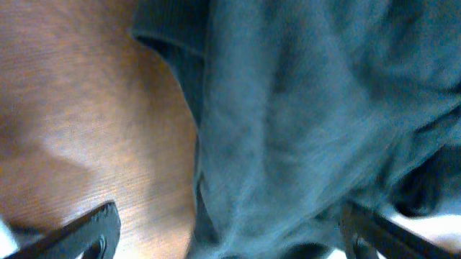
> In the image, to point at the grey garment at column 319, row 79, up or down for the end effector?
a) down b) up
b) up
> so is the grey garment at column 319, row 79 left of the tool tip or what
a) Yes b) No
b) No
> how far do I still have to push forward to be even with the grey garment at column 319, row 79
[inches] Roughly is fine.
1 in
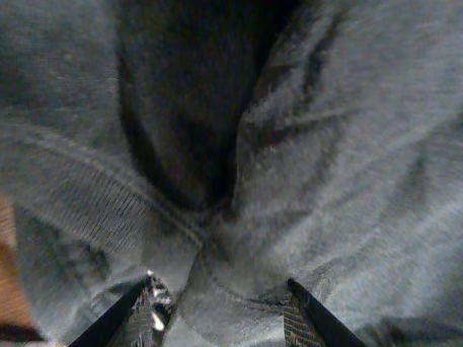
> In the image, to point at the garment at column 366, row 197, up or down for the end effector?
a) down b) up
b) up
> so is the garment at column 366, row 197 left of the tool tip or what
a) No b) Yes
a) No
